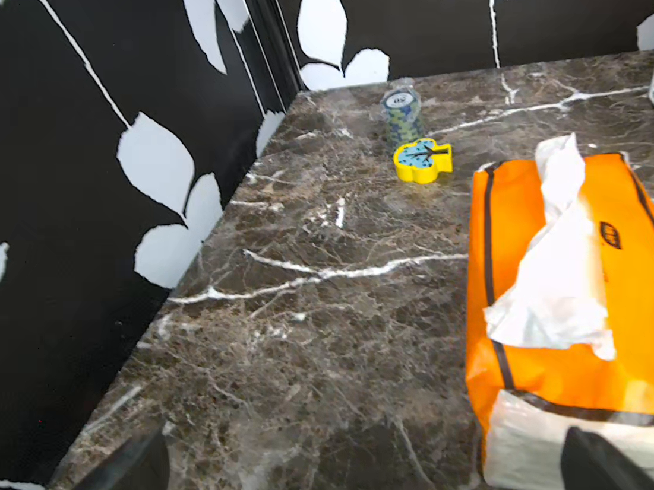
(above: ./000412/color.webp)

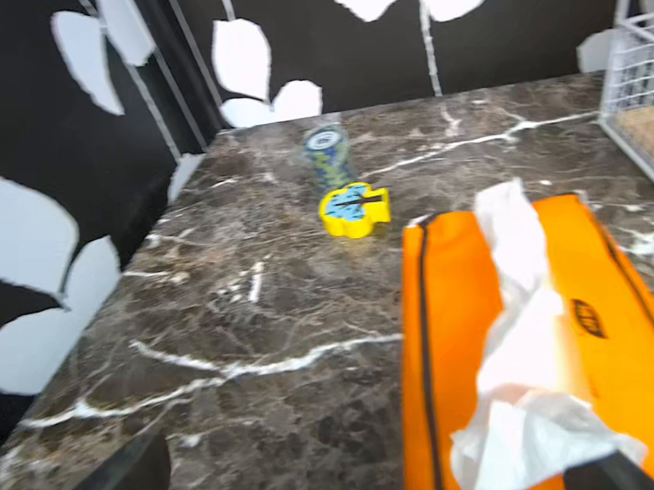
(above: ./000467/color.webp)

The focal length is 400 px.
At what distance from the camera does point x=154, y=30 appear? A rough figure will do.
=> 46 centimetres
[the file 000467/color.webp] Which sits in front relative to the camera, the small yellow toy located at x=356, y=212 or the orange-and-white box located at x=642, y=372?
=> The orange-and-white box
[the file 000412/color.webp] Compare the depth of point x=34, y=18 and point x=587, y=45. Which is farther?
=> Point x=587, y=45
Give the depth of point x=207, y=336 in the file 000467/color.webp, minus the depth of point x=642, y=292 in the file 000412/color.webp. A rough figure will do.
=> 13 centimetres
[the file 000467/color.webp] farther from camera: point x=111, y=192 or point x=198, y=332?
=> Point x=111, y=192
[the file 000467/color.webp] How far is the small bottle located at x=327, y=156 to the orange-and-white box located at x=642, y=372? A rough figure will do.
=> 25 centimetres
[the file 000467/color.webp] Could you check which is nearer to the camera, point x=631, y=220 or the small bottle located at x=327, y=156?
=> Point x=631, y=220
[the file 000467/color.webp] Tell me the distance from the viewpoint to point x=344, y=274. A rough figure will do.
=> 29 centimetres
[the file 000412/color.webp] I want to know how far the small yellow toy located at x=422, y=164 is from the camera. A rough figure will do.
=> 36 centimetres
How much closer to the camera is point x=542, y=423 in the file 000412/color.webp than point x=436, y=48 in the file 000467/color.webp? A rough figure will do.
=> 29 centimetres
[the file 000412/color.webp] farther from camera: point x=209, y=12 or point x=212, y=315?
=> Point x=209, y=12
